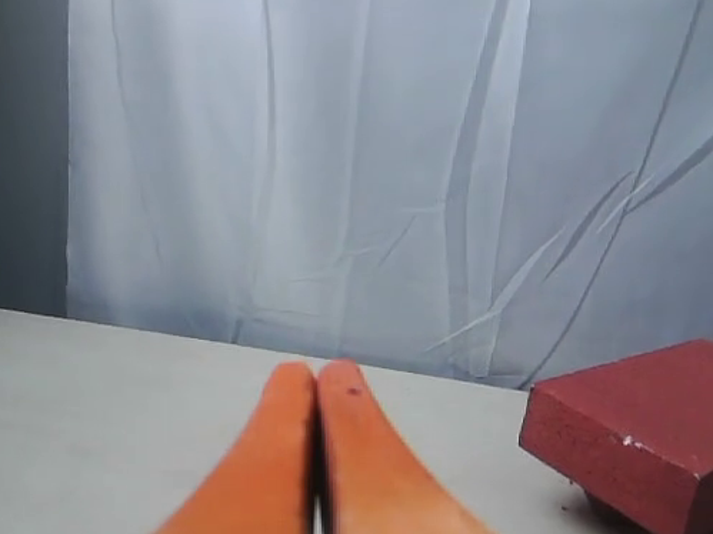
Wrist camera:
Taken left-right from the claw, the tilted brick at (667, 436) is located 232mm to the right.
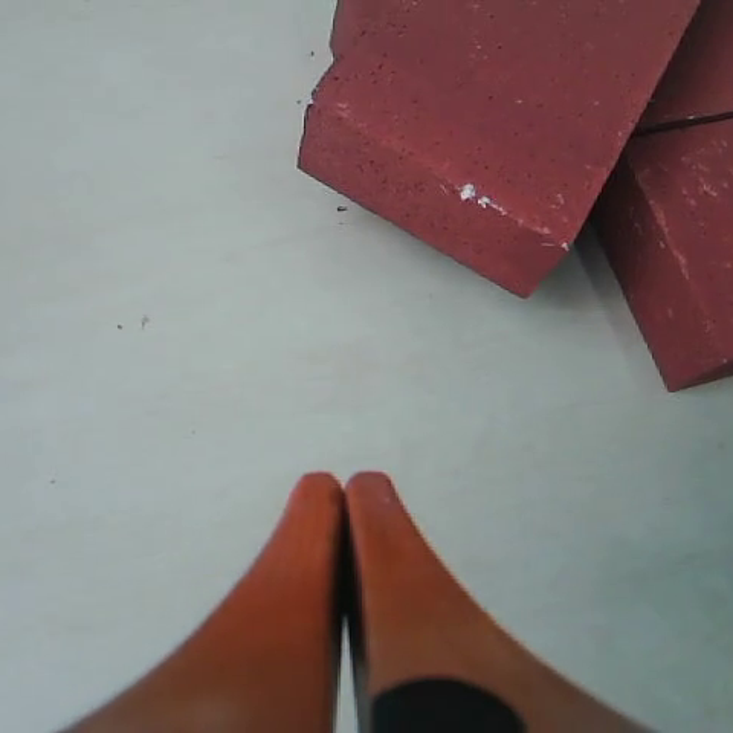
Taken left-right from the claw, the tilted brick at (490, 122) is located 64mm to the right.
